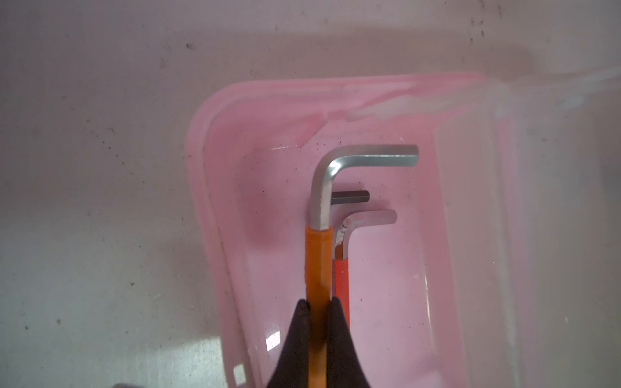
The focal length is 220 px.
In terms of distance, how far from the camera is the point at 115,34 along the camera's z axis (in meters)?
0.124

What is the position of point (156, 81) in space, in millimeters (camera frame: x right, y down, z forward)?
(-93, -61, 130)

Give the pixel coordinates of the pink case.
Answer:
[207,188]

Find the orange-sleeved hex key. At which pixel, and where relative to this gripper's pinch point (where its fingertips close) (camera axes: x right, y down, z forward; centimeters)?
(320, 256), offset (0.4, -2.6, -0.7)

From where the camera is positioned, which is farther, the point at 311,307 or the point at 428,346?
the point at 428,346

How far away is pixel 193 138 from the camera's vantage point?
135 mm

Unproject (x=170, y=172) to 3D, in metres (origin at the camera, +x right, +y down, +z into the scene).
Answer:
(-0.086, -0.010, 0.131)

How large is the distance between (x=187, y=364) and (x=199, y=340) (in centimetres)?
1.4

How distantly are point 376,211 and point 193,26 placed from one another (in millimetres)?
169

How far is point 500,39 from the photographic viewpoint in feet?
0.703

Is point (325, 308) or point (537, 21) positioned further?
point (537, 21)

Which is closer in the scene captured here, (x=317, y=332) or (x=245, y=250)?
(x=317, y=332)

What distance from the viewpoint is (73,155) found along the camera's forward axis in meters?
0.118

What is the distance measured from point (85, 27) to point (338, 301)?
0.190 metres

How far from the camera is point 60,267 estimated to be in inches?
4.57

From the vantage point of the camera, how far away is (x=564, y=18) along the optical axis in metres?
0.244

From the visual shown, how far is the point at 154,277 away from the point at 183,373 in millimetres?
59

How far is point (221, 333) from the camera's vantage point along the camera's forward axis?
5.46 inches

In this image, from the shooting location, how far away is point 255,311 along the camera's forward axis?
0.469 ft
